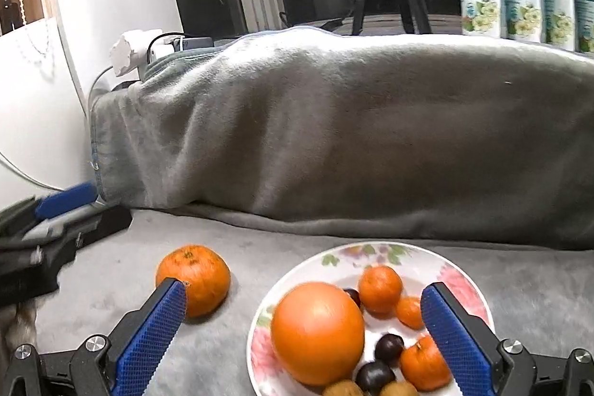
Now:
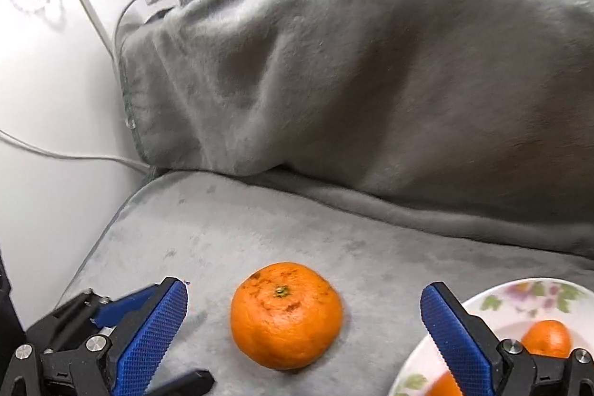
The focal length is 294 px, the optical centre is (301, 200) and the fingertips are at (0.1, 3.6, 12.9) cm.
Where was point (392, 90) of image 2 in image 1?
[259, 135]
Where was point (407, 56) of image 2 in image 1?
[264, 113]
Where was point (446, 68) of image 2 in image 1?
[284, 116]
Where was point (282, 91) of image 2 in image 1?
[196, 139]
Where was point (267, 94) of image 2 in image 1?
[188, 142]
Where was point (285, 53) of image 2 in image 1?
[198, 115]
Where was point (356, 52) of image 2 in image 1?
[235, 112]
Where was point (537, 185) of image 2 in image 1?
[358, 181]
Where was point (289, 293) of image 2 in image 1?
[192, 255]
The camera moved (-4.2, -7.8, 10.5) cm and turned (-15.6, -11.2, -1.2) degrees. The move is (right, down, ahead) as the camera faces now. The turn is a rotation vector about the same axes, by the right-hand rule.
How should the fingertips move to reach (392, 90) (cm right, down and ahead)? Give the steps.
In image 1: (259, 135)
Lens distortion: too large to triangulate
Depth by eye ≈ 16.6 cm
Right of the camera ≈ 5.6 cm
Down from the camera ≈ -6.8 cm
Offset = (right, down, depth) − fingertips = (5.6, -6.8, 16.6) − (0.1, 3.6, 12.9) = (5.5, -10.4, 3.7) cm
Between the fingers? no
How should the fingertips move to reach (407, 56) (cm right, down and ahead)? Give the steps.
In image 1: (264, 113)
Lens distortion: too large to triangulate
Depth by eye ≈ 14.2 cm
Right of the camera ≈ 5.9 cm
Down from the camera ≈ -8.0 cm
Offset = (right, down, depth) − fingertips = (5.9, -8.0, 14.2) − (0.1, 3.6, 12.9) = (5.8, -11.6, 1.3) cm
Between the fingers? no
